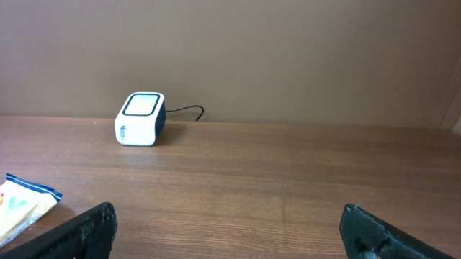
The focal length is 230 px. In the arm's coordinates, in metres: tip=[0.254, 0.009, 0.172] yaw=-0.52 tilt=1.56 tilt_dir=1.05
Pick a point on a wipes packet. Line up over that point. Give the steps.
Wipes packet: at (29, 198)
Going straight down, the gripper lands: below the picture
Offset right in the picture ≈ -0.267 m
Offset up in the picture ≈ 0.171 m
Picture right, in the arm's axes = (cos(yaw), sin(yaw)) = (cos(-0.52), sin(-0.52)) = (0.868, -0.497)
Picture up, in the arm's axes = (-sin(yaw), cos(yaw)) = (0.497, 0.868)
Move = offset right * picture right + offset up * picture up = -0.267 * (0.868, -0.497) + 0.171 * (0.497, 0.868) = (-0.147, 0.281) m
Goal = tip + move = (0.254, 0.009) + (-0.147, 0.281) = (0.107, 0.290) m
Distance to move = sqrt((-0.147)^2 + 0.281^2) = 0.317 m
Already lined up (within 0.02 m)? 0.317 >= 0.02, so no
